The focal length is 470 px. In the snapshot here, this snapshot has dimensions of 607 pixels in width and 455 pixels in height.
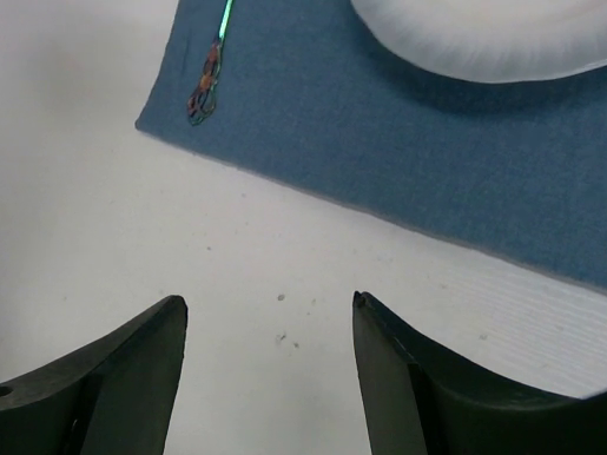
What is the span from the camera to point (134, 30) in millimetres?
397

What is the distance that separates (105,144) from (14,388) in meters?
0.36

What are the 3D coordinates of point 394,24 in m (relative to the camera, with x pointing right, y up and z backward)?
(0.049, 0.111, -0.259)

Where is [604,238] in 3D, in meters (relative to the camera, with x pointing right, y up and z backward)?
(0.152, -0.006, -0.239)

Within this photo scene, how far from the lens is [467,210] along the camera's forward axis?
0.880ft

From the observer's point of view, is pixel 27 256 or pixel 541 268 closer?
pixel 541 268

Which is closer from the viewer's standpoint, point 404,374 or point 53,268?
point 404,374

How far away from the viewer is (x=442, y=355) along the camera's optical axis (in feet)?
0.31

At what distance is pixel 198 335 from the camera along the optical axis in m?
0.34

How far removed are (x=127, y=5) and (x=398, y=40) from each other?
26.8 centimetres

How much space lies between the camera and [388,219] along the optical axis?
28.9 centimetres

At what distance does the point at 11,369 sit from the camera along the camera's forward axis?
43.3 centimetres

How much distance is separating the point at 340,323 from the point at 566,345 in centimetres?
12.5

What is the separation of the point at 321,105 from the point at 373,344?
228 millimetres

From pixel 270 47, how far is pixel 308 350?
212 mm

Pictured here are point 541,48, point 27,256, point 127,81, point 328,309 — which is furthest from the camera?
point 27,256

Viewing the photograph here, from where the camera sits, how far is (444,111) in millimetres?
278

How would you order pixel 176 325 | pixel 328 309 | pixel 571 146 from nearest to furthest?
pixel 176 325
pixel 571 146
pixel 328 309

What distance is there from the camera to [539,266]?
0.25m

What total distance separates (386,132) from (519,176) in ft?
0.27

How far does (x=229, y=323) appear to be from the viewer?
332mm

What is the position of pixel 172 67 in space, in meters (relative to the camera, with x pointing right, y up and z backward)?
(-0.104, 0.127, -0.370)

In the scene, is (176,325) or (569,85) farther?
(569,85)
